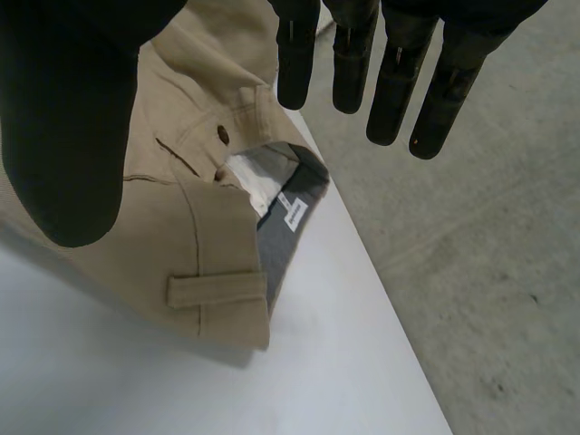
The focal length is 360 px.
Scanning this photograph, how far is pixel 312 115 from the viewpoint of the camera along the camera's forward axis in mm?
779

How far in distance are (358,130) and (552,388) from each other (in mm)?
491

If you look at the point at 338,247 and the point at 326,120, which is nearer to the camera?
the point at 338,247

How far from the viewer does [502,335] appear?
0.45 meters

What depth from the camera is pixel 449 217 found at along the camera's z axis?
0.53 meters

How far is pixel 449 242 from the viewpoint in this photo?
1.713 ft

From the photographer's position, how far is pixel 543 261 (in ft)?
1.46

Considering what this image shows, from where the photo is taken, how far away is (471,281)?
48.7 cm

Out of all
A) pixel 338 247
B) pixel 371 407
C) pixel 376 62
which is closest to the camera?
pixel 371 407

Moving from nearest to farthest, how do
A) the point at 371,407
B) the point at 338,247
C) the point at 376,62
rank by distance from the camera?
1. the point at 371,407
2. the point at 338,247
3. the point at 376,62

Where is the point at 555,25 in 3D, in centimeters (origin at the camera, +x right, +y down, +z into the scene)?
(40.0, -28.2, 52.8)

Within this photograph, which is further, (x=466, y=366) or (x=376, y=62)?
(x=376, y=62)

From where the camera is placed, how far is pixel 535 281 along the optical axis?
44.4 centimetres

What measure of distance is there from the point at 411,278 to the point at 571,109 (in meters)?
0.32

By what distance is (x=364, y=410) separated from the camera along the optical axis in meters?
0.34

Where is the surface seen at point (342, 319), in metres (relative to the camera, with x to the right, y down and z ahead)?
(0.062, 0.118, 0.402)

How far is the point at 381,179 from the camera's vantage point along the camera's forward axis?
24.59 inches

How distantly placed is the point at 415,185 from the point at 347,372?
0.34 m

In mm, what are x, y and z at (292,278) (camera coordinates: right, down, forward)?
(6, 67, 376)

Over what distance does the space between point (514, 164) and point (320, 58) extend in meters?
0.50

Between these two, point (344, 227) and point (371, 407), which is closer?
point (371, 407)

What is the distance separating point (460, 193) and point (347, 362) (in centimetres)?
32.2

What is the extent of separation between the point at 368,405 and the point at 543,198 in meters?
0.35
